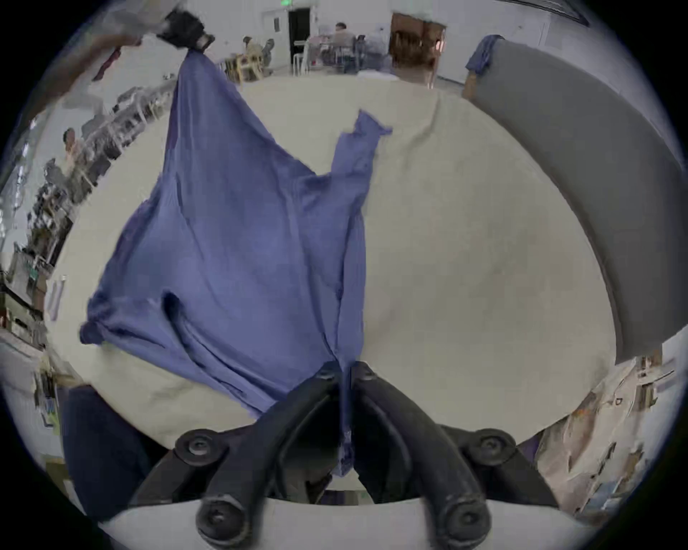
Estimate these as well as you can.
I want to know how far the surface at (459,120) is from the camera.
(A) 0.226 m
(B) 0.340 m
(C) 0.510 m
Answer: C
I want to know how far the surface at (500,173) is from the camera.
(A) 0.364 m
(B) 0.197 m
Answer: A
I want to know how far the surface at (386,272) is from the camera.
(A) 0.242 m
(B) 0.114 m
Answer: A
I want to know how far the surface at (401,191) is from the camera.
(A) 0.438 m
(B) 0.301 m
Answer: B
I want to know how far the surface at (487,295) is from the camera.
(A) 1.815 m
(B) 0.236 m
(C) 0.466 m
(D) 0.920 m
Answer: B
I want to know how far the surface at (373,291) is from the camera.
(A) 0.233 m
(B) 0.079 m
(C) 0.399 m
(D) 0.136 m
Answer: A
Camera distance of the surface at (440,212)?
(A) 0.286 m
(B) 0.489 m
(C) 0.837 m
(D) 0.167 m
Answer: A
